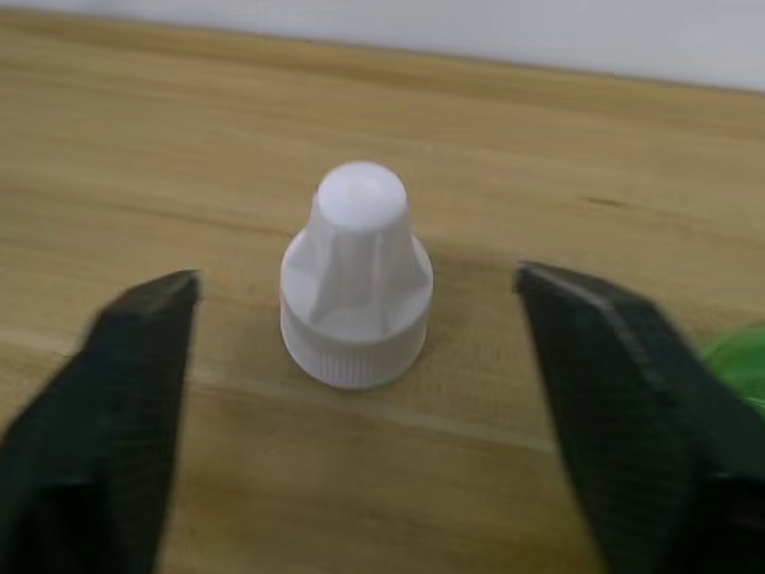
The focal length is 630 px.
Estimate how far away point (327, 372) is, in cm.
10.5
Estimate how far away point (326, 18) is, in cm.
17.2
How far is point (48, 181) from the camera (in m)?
0.139
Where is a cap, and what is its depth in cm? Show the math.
Position in the image: (358, 279)
Edges: (281, 275), (432, 275)
Apparent span = 432 - 281 = 151 px
Physical span: about 2.4 cm
Depth = focal length * physical span / apparent span = 630 * 2.4 / 151 = 10.0 cm
